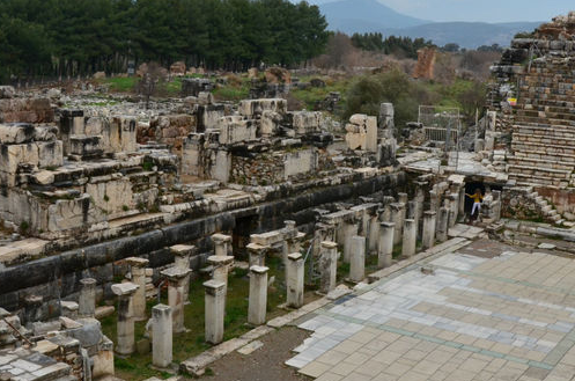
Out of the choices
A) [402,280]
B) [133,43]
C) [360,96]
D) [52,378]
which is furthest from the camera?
[133,43]

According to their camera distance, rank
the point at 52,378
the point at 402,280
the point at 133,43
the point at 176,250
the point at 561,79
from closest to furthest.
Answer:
the point at 52,378 < the point at 176,250 < the point at 402,280 < the point at 561,79 < the point at 133,43

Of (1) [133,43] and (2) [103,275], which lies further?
(1) [133,43]

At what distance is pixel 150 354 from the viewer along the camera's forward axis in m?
11.4

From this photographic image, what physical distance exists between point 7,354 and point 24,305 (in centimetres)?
287

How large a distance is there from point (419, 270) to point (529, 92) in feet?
35.5

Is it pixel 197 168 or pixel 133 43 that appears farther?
pixel 133 43

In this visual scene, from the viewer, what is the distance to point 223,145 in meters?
17.1

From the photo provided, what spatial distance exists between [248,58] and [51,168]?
152 ft

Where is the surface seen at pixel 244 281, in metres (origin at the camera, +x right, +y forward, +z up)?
(-0.84, 14.85, -1.81)

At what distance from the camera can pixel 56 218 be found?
12666 mm

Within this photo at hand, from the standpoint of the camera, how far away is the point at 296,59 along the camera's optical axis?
6328cm

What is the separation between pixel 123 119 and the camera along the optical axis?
16.1 meters

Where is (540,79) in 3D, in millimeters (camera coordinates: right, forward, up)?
(8377, 23929, 3670)

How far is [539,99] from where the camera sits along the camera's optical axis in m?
23.4

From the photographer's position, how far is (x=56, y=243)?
12.5 metres

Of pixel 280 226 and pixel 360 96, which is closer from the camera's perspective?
pixel 280 226

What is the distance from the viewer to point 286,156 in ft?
57.3

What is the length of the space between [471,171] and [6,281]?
13.6 m

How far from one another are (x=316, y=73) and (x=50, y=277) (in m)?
50.8

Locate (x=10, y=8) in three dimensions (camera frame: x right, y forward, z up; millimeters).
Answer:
(-16222, 44024, 10701)

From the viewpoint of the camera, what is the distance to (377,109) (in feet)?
116

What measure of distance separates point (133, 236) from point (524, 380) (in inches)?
285
